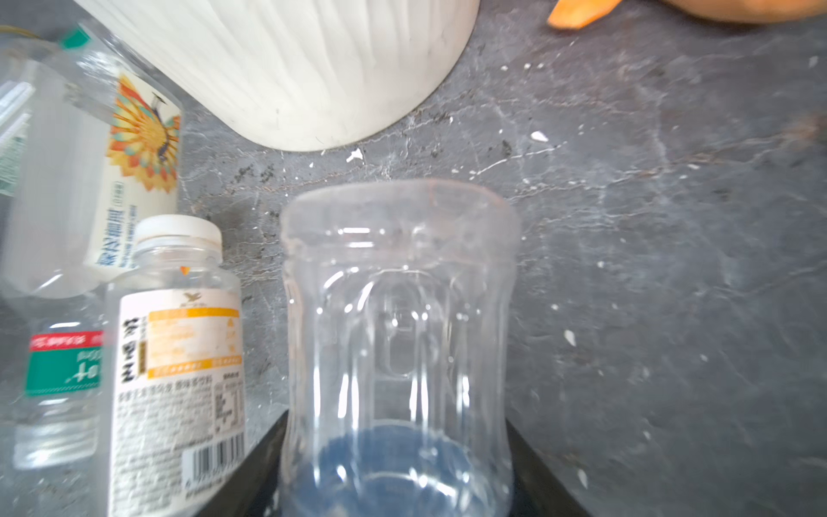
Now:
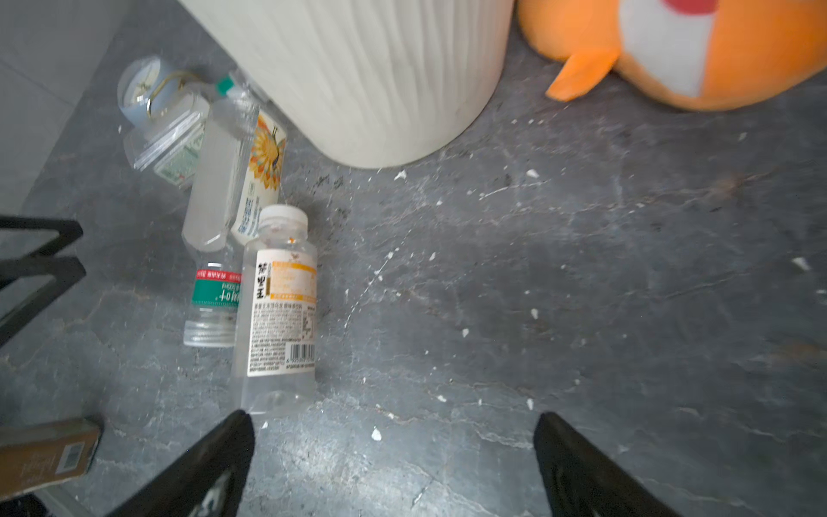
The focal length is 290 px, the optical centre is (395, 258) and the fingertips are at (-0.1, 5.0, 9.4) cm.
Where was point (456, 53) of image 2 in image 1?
out of view
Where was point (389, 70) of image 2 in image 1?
out of view
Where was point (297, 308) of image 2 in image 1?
[202, 384]
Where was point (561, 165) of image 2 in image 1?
[577, 122]
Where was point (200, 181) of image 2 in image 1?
[25, 187]
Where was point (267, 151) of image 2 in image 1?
[144, 134]
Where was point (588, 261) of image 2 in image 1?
[635, 252]
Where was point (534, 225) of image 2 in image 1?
[552, 208]
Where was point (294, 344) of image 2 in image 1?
[201, 449]
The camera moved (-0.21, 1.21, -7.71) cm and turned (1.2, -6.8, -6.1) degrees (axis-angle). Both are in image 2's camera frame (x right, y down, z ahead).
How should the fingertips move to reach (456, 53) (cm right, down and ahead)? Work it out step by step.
Match in image 1: out of view, so can't triangulate
Estimated depth ≈ 18.4 cm
Right of the camera ≈ 3.9 cm
Down from the camera ≈ -12.3 cm
Offset = (right, down, depth) − fingertips = (3.9, -12.3, 18.4) − (-0.1, 5.0, 9.4) = (4.0, -17.3, 9.0) cm
Would the fingertips close on that exact spot? no
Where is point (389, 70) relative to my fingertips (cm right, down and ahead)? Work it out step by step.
Match in image 1: out of view, so can't triangulate
Estimated depth ≈ 17.3 cm
Right of the camera ≈ -0.4 cm
Down from the camera ≈ -10.5 cm
Offset = (right, down, depth) − fingertips = (-0.4, -10.5, 17.3) − (-0.1, 5.0, 9.4) = (-0.3, -15.5, 7.9) cm
Would the fingertips close on that exact spot? no
